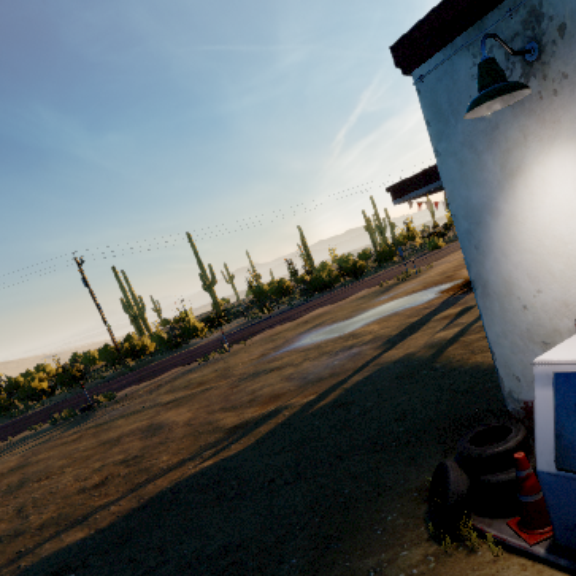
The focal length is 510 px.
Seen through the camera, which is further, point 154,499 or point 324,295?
point 324,295

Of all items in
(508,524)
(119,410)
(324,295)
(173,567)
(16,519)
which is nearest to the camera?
(508,524)

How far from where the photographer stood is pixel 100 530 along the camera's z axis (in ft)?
28.7

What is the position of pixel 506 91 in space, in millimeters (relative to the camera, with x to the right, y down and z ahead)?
(1394, -1224, 3254)

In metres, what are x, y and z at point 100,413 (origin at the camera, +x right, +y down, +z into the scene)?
(-7.37, 5.18, 21.41)

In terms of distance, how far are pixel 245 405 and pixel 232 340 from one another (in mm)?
16333

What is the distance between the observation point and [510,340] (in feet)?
14.9

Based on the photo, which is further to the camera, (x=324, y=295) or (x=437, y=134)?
(x=324, y=295)

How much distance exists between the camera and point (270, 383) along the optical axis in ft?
50.0

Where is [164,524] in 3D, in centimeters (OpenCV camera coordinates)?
(-192, 373, 792)

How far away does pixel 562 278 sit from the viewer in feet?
12.7

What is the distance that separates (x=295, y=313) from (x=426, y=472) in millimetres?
26621

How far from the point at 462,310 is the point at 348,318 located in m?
8.35

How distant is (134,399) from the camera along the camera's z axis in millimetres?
22154

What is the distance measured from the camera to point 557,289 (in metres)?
3.94

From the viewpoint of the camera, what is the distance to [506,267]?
4.35 m

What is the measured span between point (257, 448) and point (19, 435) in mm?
17506

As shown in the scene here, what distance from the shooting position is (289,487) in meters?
7.34

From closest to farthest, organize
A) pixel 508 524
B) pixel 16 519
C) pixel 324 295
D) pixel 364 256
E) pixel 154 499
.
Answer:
pixel 508 524, pixel 154 499, pixel 16 519, pixel 324 295, pixel 364 256

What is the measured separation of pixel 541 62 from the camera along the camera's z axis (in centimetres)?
363

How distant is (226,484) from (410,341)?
6983mm

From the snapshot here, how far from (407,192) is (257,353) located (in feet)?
30.3

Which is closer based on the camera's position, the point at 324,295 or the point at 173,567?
the point at 173,567
